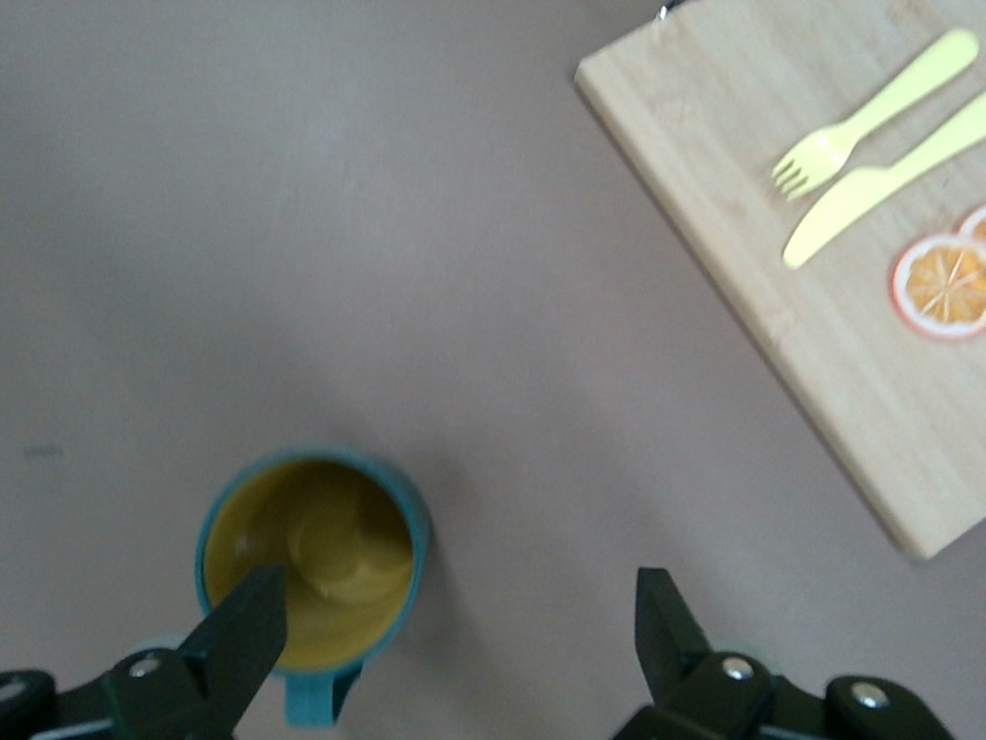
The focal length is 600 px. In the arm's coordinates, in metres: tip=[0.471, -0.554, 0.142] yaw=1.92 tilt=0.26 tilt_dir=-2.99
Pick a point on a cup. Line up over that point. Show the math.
Cup: pixel (333, 515)
Where the gripper would land: (465, 543)
Offset right in the picture ≈ -0.068 m
Offset up in the picture ≈ 0.016 m
Picture right, in the arm's axes = (cos(yaw), sin(yaw)) = (cos(1.92), sin(1.92)) = (-0.342, 0.940)
Picture up, in the arm's axes = (-sin(yaw), cos(yaw)) = (-0.940, -0.342)
Move = offset right × picture right + offset up × picture up = -0.068 × (-0.342, 0.940) + 0.016 × (-0.940, -0.342) = (0.008, -0.069) m
Target = tip + move = (0.471, -0.554) + (0.008, -0.069) = (0.479, -0.623) m
Length of the move = √(0.008² + (-0.069)²) = 0.069 m
Lined up already (within 0.02 m)? 0.069 ≥ 0.02, so no
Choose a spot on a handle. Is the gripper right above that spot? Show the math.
Handle: pixel (952, 53)
Where the gripper would land: (465, 543)
Offset right in the picture ≈ 0.285 m
Offset up in the picture ≈ 0.272 m
Picture right, in the arm's axes = (cos(yaw), sin(yaw)) = (cos(1.92), sin(1.92)) = (-0.342, 0.940)
Picture up, in the arm's axes = (-sin(yaw), cos(yaw)) = (-0.940, -0.342)
Move = offset right × picture right + offset up × picture up = 0.285 × (-0.342, 0.940) + 0.272 × (-0.940, -0.342) = (-0.353, 0.175) m
Target = tip + move = (0.471, -0.554) + (-0.353, 0.175) = (0.118, -0.379) m
Length of the move = √((-0.353)² + 0.175²) = 0.394 m
Lined up (within 0.02 m)? 0.394 ≥ 0.02, so no
